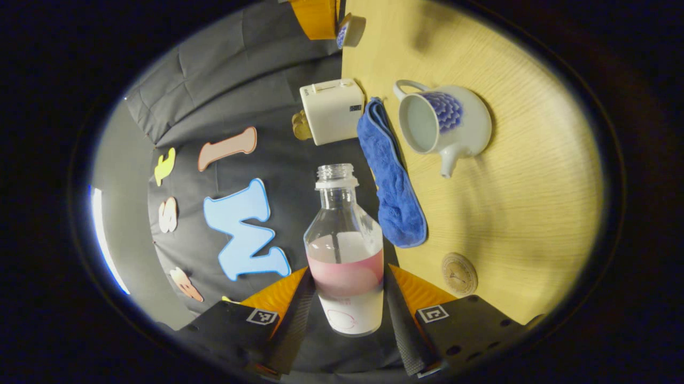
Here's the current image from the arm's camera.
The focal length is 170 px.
From the camera, how far is the spot at (309, 138)?
[1] 50.2 cm [2] 125.2 cm [3] 79.3 cm
[1] 50.2 cm
From the camera, how far is the spot at (336, 222)?
[1] 10.9 cm [2] 18.0 cm
[1] 10.9 cm
From the camera, how far is the spot at (237, 192)?
[1] 93.5 cm [2] 49.0 cm
[2] 49.0 cm
